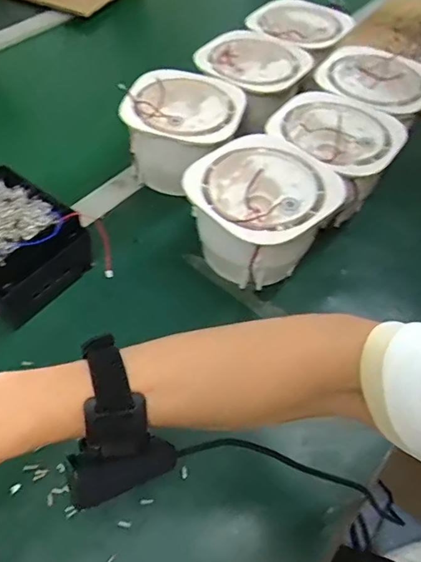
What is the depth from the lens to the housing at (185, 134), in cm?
60.7
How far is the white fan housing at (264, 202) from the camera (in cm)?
52.1
